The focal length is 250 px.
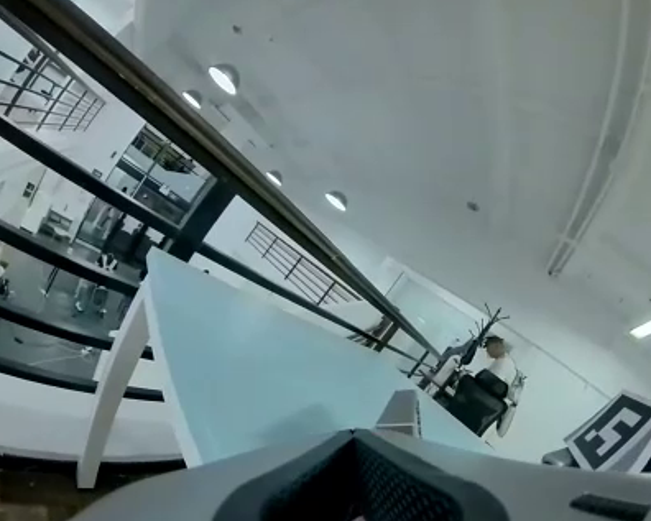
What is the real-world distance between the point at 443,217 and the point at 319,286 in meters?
3.06

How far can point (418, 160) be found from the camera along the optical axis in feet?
12.21

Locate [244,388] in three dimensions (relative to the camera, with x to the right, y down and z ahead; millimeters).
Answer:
(-107, 157, 281)

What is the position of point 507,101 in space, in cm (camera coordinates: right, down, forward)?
(187.7, -183.9, 209.3)

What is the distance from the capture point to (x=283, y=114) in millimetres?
4821

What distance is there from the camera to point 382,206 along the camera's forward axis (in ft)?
17.20

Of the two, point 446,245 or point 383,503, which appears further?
point 446,245

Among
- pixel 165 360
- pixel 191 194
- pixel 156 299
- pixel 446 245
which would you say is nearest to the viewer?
pixel 165 360

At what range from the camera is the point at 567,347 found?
2.82 m

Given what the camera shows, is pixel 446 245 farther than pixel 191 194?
No

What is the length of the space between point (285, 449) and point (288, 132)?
5976 millimetres

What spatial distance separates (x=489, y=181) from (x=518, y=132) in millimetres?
946

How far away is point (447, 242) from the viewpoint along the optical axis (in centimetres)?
468.2

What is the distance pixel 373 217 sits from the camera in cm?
569.1

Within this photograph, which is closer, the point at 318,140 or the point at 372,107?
the point at 372,107

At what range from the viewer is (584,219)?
6.994 feet

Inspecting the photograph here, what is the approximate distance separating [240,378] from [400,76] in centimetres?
365.2

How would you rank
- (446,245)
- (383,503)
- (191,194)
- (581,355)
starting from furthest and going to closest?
1. (191,194)
2. (446,245)
3. (581,355)
4. (383,503)

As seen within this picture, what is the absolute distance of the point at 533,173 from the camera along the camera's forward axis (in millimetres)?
2487

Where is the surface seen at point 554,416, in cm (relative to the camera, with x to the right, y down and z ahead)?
(394.3, 259.7, 262.6)

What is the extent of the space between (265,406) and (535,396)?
5108 millimetres

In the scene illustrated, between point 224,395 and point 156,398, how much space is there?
2.186ft

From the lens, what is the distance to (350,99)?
11.689ft
